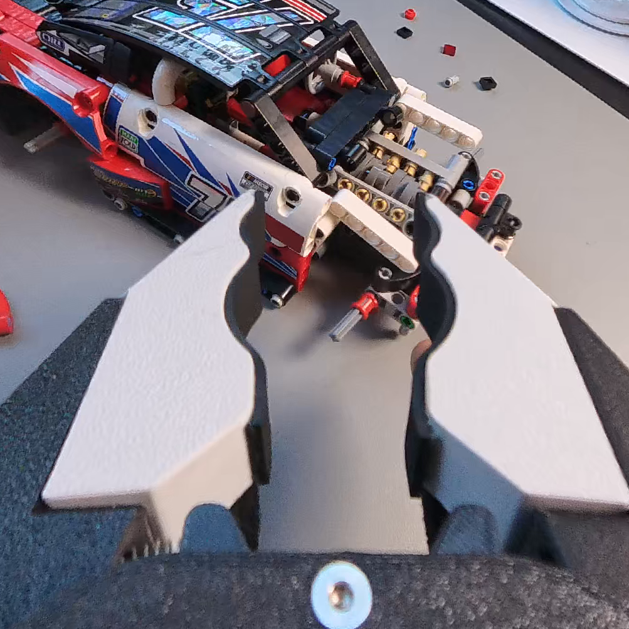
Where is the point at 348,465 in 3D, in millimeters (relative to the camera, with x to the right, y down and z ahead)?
(12, 48, 177)

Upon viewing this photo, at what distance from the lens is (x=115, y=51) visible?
17.7 cm

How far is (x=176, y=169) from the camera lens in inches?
7.44

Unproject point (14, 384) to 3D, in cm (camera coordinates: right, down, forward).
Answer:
(-9.8, 2.1, 17.9)

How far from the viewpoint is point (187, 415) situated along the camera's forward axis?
2.99 inches

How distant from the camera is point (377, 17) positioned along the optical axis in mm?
320

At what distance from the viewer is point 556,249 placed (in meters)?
0.23

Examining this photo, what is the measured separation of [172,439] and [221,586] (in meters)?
0.02

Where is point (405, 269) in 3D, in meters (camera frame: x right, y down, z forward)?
(0.034, -0.018, 0.181)

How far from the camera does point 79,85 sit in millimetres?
186

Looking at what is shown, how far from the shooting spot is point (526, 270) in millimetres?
226

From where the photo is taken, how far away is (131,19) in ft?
0.58

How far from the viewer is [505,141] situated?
0.27 metres
